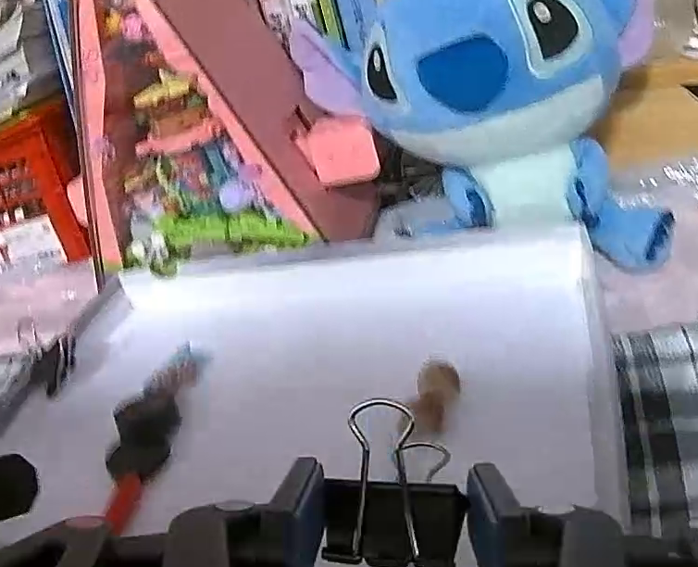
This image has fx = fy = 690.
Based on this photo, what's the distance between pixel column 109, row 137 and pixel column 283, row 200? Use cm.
11.6 centimeters

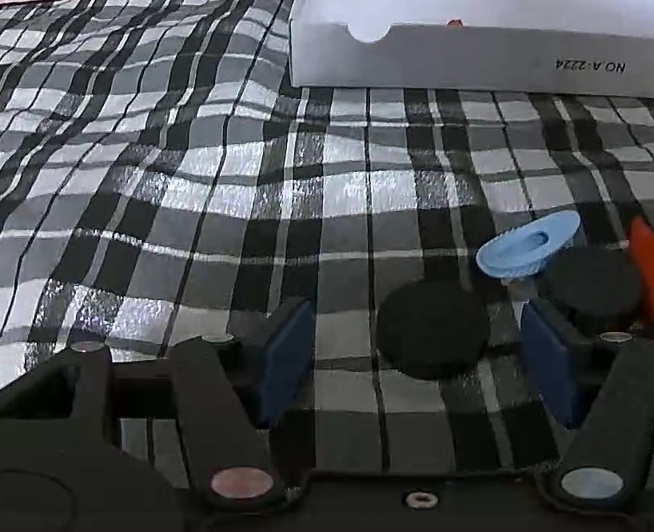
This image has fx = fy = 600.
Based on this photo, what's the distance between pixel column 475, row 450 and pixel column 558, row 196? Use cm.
11.2 centimeters

